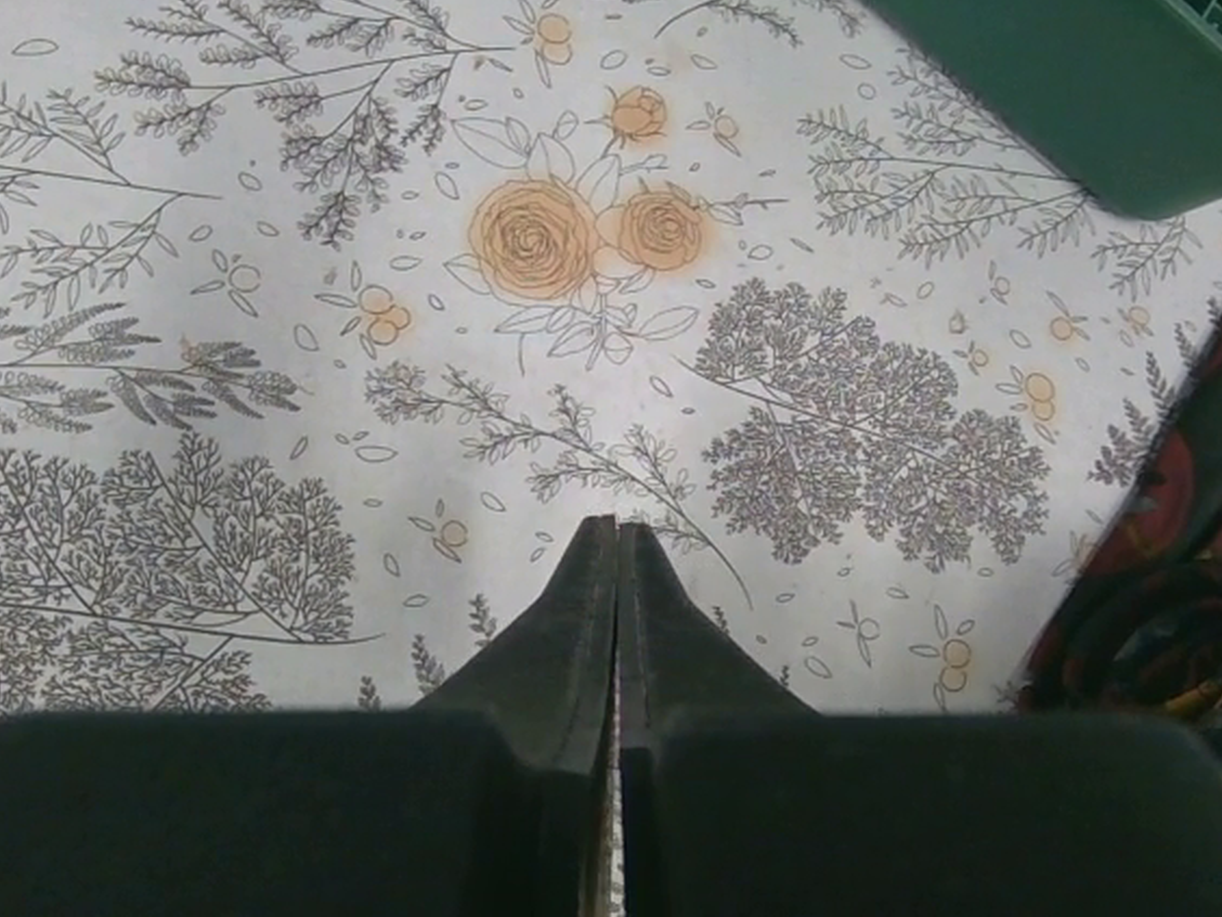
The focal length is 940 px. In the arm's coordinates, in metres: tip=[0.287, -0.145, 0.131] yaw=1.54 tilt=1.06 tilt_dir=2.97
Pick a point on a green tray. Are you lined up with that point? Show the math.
Green tray: at (1203, 37)
Spot straight below the gripper: (523, 563)
Gap right in the picture ≈ 0.171 m
Gap up in the picture ≈ 0.141 m
Picture right, in the arm's axes = (cos(yaw), sin(yaw)) = (cos(1.54), sin(1.54)) = (0.031, 1.000)
Picture up, in the arm's axes = (-sin(yaw), cos(yaw)) = (-1.000, 0.031)
Move = gap right × picture right + gap up × picture up = 0.171 × (0.031, 1.000) + 0.141 × (-1.000, 0.031) = (-0.136, 0.175) m
Goal = tip + move = (0.287, -0.145) + (-0.136, 0.175) = (0.151, 0.030) m
Distance to move = √((-0.136)² + 0.175²) = 0.222 m
Lined up (within 0.02 m)? 0.222 ≥ 0.02, so no
